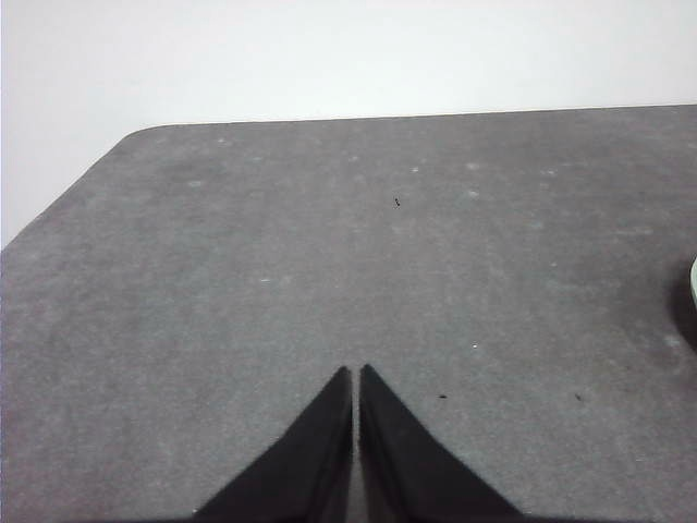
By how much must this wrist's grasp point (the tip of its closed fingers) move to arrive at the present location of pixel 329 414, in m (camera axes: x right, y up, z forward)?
(-0.006, 0.000, -0.028)

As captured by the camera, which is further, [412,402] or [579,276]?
[579,276]

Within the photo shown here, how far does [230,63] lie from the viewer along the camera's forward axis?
26.00 inches

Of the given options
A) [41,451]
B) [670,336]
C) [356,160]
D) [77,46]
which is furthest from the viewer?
[77,46]

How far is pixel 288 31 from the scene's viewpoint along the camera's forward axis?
2.108 feet

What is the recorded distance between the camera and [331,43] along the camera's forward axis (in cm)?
65.2

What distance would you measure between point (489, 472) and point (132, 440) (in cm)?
17.8

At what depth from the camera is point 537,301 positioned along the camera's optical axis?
34.1 centimetres

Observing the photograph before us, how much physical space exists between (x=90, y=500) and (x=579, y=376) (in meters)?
0.257

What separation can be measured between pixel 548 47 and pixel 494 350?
1.737 feet

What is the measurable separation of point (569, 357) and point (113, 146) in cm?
60.6

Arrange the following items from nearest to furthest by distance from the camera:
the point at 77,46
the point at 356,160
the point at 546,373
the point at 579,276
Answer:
1. the point at 546,373
2. the point at 579,276
3. the point at 356,160
4. the point at 77,46

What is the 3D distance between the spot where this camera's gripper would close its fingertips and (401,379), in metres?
0.166

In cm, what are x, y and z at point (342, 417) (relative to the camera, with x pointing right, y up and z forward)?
(-0.3, -3.0, 9.5)

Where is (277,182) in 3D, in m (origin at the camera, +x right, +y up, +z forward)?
(-0.084, 0.085, 0.525)

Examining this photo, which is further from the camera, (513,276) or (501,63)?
(501,63)

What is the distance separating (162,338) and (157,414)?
0.064 metres

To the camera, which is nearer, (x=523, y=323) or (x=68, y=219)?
(x=523, y=323)

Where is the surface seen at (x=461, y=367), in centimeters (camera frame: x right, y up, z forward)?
(6.1, -6.2, 28.9)

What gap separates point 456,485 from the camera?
0.073 m

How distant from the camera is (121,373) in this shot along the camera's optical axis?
0.294 metres

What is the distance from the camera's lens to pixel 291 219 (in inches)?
17.83

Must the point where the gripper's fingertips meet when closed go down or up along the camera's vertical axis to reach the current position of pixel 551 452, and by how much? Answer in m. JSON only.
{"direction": "down", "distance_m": 0.062}

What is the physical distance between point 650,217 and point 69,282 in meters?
0.482

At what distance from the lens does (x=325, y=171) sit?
547 mm

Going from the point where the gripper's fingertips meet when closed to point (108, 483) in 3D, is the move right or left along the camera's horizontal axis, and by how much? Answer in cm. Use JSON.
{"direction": "left", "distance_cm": 11.8}

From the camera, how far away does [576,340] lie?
0.306 m
